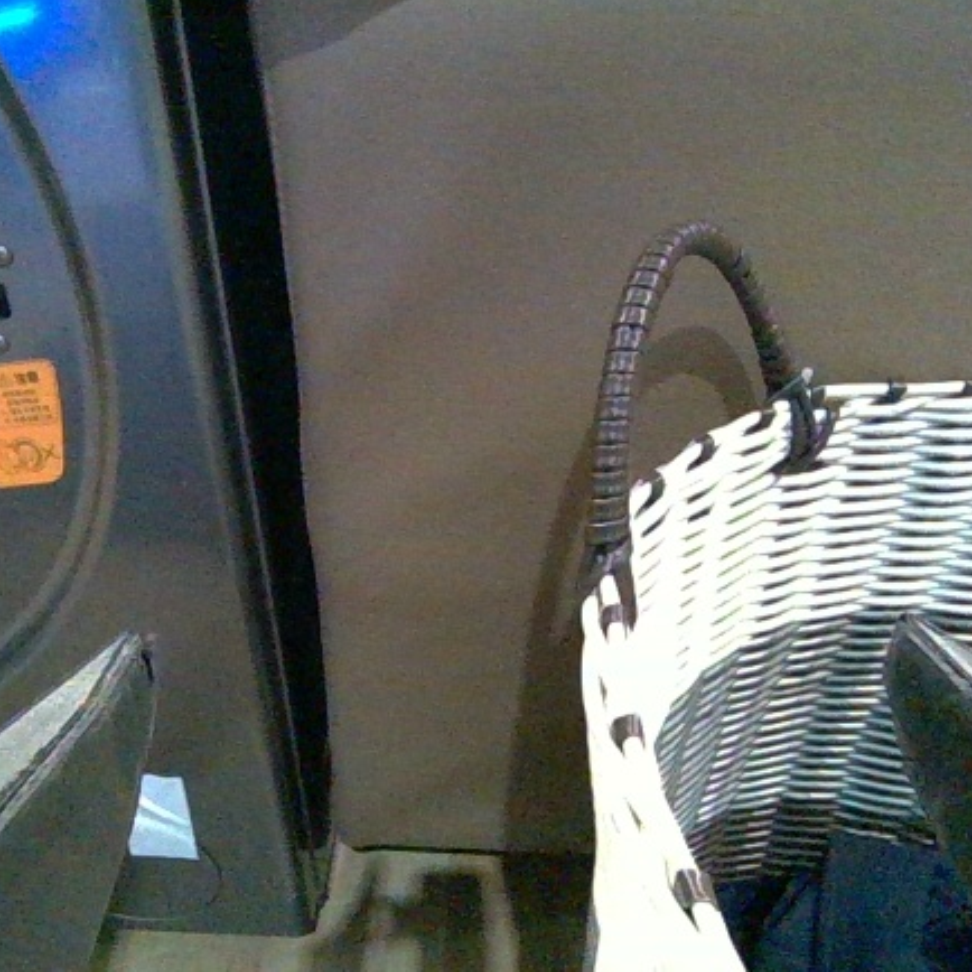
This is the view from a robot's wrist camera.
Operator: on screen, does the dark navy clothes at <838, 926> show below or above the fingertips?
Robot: below
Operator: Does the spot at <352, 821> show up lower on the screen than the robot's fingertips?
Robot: yes
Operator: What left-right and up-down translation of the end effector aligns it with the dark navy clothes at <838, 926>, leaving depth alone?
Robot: right by 18.5 centimetres and down by 33.0 centimetres
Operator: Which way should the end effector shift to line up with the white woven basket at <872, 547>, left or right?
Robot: right
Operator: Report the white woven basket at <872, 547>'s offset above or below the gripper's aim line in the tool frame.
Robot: down by 16.6 centimetres
